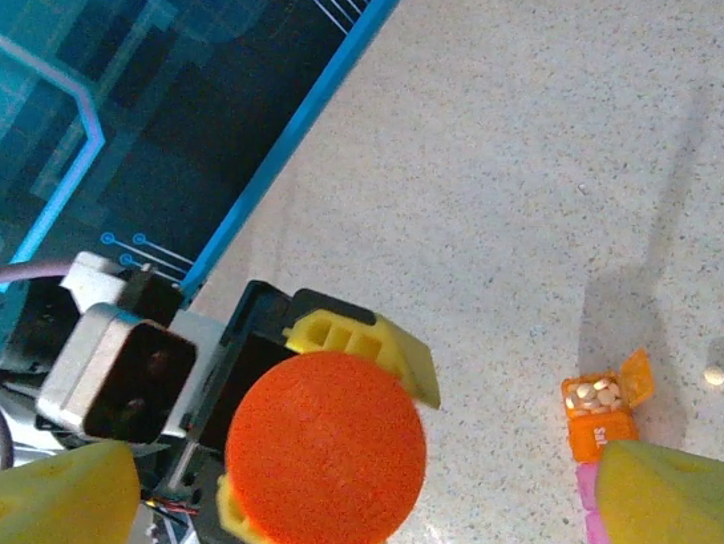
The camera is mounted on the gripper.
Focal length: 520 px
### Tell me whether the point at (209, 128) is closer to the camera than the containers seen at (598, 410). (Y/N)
N.

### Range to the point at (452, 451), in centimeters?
41.9 cm.

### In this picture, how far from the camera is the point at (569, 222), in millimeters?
433 mm.

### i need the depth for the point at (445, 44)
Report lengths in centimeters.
62.4 cm.

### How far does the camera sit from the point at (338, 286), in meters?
0.579 m.

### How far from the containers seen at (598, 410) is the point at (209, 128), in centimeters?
62.8 cm.

